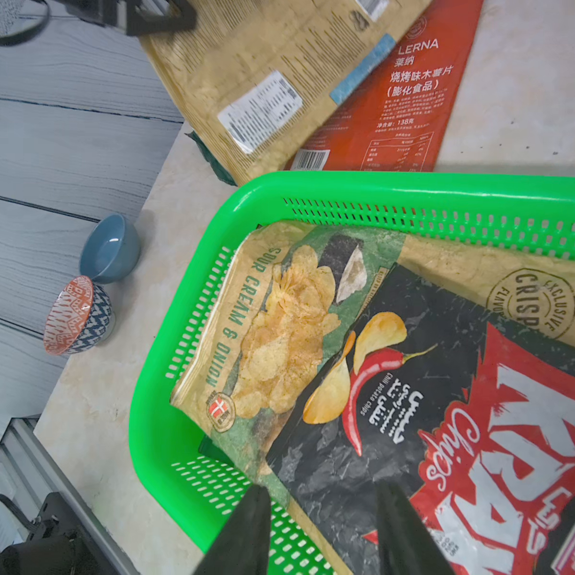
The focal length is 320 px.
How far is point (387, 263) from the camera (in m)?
0.241
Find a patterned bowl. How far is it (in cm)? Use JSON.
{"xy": [76, 336], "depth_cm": 44.1}
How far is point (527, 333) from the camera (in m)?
0.171
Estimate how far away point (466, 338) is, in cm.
18.3
